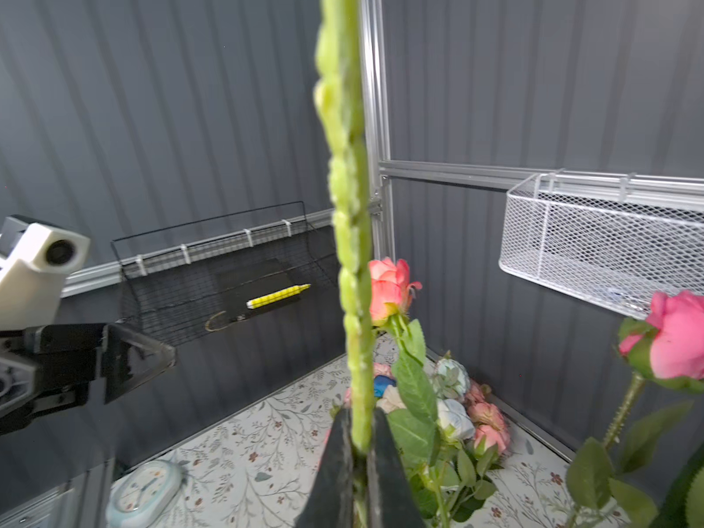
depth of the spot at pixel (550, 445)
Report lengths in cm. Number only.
55.2
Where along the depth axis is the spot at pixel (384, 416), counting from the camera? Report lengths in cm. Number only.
8.9
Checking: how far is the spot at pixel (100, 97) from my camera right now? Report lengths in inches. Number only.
19.2
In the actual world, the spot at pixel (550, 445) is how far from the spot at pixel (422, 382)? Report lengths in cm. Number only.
48.4
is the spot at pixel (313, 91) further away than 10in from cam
yep
